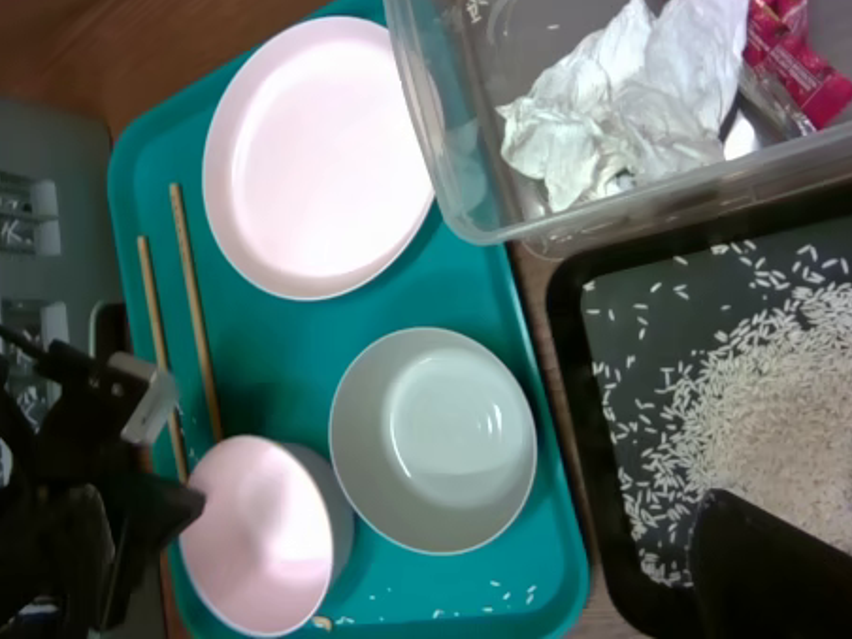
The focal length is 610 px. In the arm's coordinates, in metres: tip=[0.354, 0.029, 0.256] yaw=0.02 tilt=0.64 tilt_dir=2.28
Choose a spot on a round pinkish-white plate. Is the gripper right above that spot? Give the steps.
Round pinkish-white plate: at (319, 195)
Going straight down, the gripper lands at: (605, 384)
Gap right in the image ≈ -0.183 m
Gap up in the image ≈ 0.119 m
Image right, in the arm's axes = (cos(yaw), sin(yaw)) = (cos(0.02), sin(0.02)) = (1.000, 0.020)
Image up, in the arm's axes = (-sin(yaw), cos(yaw)) = (-0.020, 1.000)
Move = gap right * image right + gap up * image up = -0.183 * (1.000, 0.020) + 0.119 * (-0.020, 1.000) = (-0.185, 0.115) m
Goal = tip + move = (0.354, 0.029) + (-0.185, 0.115) = (0.169, 0.144) m
Distance to move = sqrt((-0.185)^2 + 0.115^2) = 0.218 m
Lined up (within 0.02 m)? 0.218 >= 0.02, so no
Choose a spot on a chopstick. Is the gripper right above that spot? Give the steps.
Chopstick: at (144, 244)
Going straight down, the gripper lands at: (605, 384)
Gap right in the image ≈ -0.351 m
Gap up in the image ≈ 0.096 m
Image right, in the arm's axes = (cos(yaw), sin(yaw)) = (cos(0.02), sin(0.02)) = (1.000, 0.020)
Image up, in the arm's axes = (-sin(yaw), cos(yaw)) = (-0.020, 1.000)
Move = gap right * image right + gap up * image up = -0.351 * (1.000, 0.020) + 0.096 * (-0.020, 1.000) = (-0.353, 0.089) m
Goal = tip + move = (0.354, 0.029) + (-0.353, 0.089) = (0.001, 0.118) m
Distance to move = sqrt((-0.353)^2 + 0.089^2) = 0.364 m
Lined up (within 0.02 m)? 0.364 >= 0.02, so no
